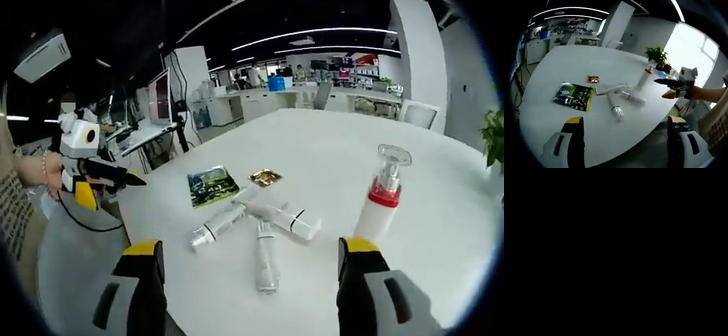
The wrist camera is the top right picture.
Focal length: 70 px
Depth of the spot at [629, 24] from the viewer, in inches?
~103.3 inches
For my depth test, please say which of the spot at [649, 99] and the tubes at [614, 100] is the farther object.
the spot at [649, 99]
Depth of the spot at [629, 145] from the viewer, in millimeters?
~174 millimeters
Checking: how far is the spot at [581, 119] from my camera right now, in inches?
~3.5 inches
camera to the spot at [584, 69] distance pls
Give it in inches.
~15.6 inches
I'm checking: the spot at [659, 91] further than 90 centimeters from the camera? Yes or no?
no
